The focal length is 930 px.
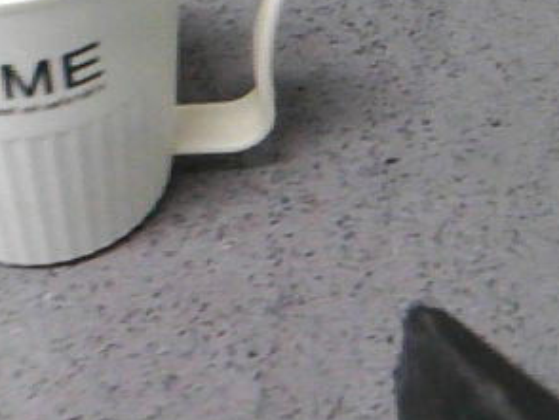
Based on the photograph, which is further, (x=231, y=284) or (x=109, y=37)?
(x=231, y=284)

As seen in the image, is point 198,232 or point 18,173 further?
point 198,232

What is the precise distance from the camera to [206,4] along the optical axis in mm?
322

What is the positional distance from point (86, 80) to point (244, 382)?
0.279ft

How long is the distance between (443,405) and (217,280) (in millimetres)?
153

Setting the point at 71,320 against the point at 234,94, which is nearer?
the point at 71,320

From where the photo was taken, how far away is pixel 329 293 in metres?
0.25

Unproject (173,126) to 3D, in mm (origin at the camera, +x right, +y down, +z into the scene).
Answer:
(-29, -23, 256)

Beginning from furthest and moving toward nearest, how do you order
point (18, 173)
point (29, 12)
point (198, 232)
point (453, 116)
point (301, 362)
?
point (453, 116), point (198, 232), point (301, 362), point (18, 173), point (29, 12)

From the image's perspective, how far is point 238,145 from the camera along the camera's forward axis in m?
0.26

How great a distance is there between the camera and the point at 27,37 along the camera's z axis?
7.18 inches

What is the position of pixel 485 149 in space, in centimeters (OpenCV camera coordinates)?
(6.1, -1.9, 28.9)

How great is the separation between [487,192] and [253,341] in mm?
84

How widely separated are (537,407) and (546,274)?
17.5cm

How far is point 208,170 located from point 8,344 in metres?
0.08

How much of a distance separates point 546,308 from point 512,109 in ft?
0.23

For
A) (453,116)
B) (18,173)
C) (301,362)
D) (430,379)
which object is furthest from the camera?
(453,116)

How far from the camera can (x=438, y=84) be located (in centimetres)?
30.5

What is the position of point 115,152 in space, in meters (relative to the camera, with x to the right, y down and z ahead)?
(-0.040, -0.014, 0.227)

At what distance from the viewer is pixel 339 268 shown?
0.26 m

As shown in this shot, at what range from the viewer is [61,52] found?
190 millimetres

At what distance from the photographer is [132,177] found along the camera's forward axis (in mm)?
242

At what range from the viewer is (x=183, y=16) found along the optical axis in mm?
318
